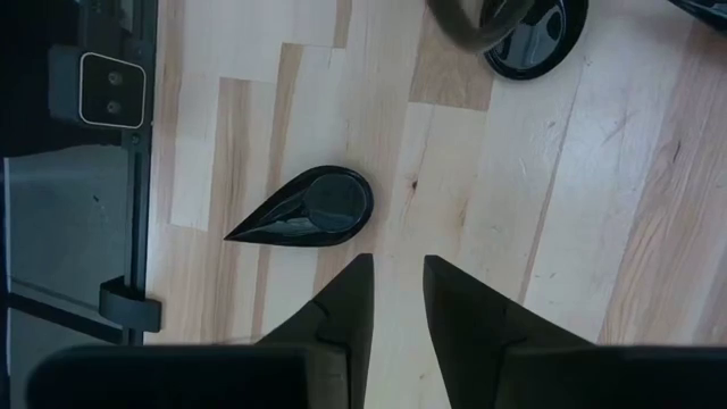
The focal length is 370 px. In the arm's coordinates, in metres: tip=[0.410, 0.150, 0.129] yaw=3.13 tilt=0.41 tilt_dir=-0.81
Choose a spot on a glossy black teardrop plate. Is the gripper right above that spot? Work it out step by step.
Glossy black teardrop plate: pixel (309, 210)
Going straight down, the gripper lands at: (439, 224)
Offset right in the picture: about -0.080 m
Offset up in the picture: about 0.008 m
Picture right, in the arm's axes = (cos(yaw), sin(yaw)) = (cos(3.13), sin(3.13)) = (-1.000, 0.012)
Picture up, in the arm's axes = (-sin(yaw), cos(yaw)) = (-0.012, -1.000)
Move = offset right * picture right + offset up * picture up = -0.080 * (-1.000, 0.012) + 0.008 * (-0.012, -1.000) = (0.080, -0.009) m
Target = tip + move = (0.410, 0.150) + (0.080, -0.009) = (0.490, 0.141) m
Length of the move = sqrt(0.080^2 + (-0.009)^2) = 0.081 m
Lined up (within 0.02 m)? 0.081 >= 0.02, so no
